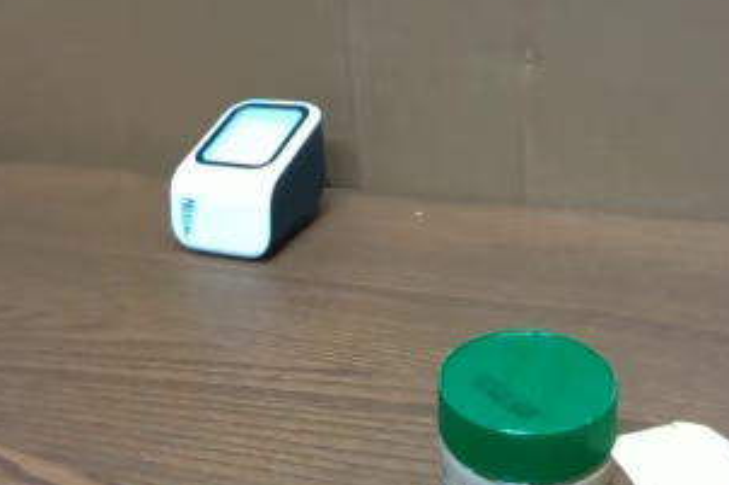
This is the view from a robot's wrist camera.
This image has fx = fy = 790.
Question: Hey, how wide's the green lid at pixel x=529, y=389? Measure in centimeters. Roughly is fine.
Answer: 6 cm

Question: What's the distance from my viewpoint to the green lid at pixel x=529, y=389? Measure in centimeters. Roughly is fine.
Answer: 28 cm

